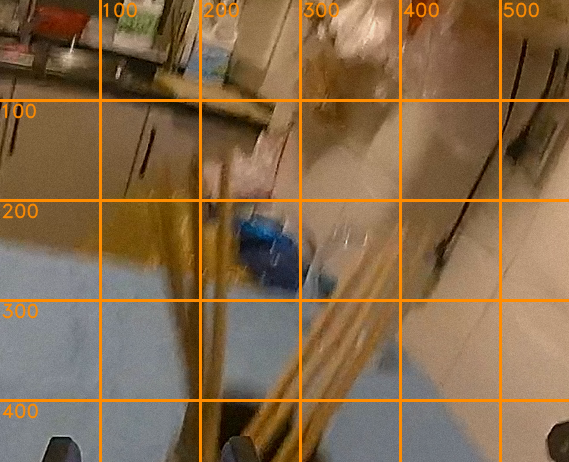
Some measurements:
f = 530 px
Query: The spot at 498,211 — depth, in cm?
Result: 76.5
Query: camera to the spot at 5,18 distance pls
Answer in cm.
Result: 163.8
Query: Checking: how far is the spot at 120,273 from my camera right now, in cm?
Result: 55.9
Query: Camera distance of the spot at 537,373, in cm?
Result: 63.9
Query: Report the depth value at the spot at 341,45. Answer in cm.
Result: 103.5
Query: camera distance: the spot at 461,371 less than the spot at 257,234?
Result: Yes.
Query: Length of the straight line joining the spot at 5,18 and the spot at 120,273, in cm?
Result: 157.8
